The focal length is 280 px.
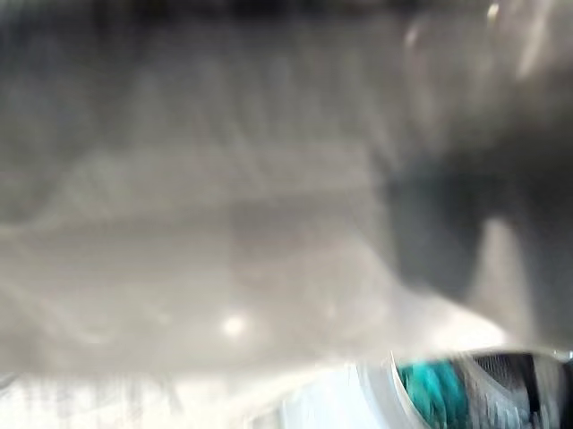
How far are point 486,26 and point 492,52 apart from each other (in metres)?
0.012

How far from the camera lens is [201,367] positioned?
0.141m

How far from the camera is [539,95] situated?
0.456 feet

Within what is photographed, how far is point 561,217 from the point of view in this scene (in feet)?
0.487

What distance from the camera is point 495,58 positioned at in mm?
139

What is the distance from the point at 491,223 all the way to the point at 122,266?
0.195 m

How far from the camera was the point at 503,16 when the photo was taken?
0.132 metres

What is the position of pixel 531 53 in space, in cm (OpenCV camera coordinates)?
(11.6, -8.7, 13.5)

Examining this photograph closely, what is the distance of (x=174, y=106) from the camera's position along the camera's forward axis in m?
0.149

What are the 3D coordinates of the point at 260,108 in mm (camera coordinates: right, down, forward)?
(-16, -63, 144)

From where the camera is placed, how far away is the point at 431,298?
0.152m

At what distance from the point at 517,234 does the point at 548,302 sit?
0.128 ft

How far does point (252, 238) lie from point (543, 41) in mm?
174

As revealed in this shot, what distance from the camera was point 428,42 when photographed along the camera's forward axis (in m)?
0.141

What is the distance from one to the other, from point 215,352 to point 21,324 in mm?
92

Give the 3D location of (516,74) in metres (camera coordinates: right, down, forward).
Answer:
(0.112, -0.079, 0.140)

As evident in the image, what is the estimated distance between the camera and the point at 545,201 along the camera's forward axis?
0.475 ft

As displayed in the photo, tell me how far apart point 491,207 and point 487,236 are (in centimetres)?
1.5
